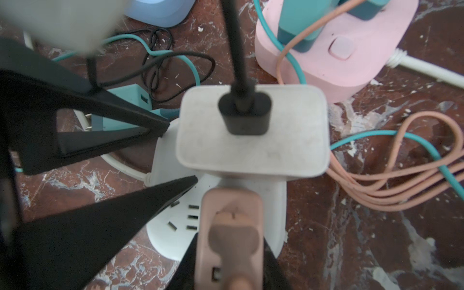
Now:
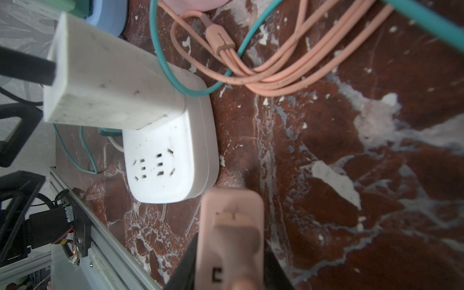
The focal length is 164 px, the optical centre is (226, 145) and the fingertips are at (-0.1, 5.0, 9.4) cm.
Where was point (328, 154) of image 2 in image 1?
[387, 264]
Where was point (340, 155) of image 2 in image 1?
[396, 268]
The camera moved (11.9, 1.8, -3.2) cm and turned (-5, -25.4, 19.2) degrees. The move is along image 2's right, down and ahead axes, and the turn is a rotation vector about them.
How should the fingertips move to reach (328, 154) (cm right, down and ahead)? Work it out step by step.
Match in image 1: (387, 264)
Lens distortion: small
With the camera's turn undone = (387, 264) rotated by (5, 25.4, -19.2) degrees = (732, 225)
Parallax in x = 732 - 328 = 404 px
Pixels from centre = 732 - 226 = 506 px
Depth = (focal length × move right - pixels from centre × move ahead) / parallax = (164 × 11.9 - 506 × (-3.2)) / 404 = (1951.6 - (-1619.2)) / 404 = 3570.8 / 404 = 8.8 cm
Right of the camera = (x - centre x) × depth / focal length = (328 - 226) × 8.8 / 164 = 5.5 cm
Down from the camera = (y - centre y) × depth / focal length = (154 - 145) × 8.8 / 164 = 0.5 cm
From the fingertips = (right, down, depth) - fingertips = (5.5, 0.5, 8.8) - (-0.1, 5.0, 9.4) = (5.6, -4.5, -0.6) cm
Would closing now pinch that exact spot? no
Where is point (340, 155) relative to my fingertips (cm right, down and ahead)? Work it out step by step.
Match in image 1: (396, 268)
Lens distortion: small
With the camera's turn undone = (396, 268) rotated by (5, 25.4, -19.2) degrees = (777, 231)
Parallax in x = 777 - 340 = 437 px
Pixels from centre = 777 - 226 = 551 px
Depth = (focal length × move right - pixels from centre × move ahead) / parallax = (164 × 11.9 - 551 × (-3.2)) / 437 = (1951.6 - (-1763.2)) / 437 = 3714.8 / 437 = 8.5 cm
Right of the camera = (x - centre x) × depth / focal length = (340 - 226) × 8.5 / 164 = 5.9 cm
Down from the camera = (y - centre y) × depth / focal length = (155 - 145) × 8.5 / 164 = 0.5 cm
From the fingertips = (right, down, depth) - fingertips = (5.9, 0.5, 8.5) - (-0.1, 5.0, 9.4) = (6.0, -4.5, -0.9) cm
Would closing now pinch that exact spot? no
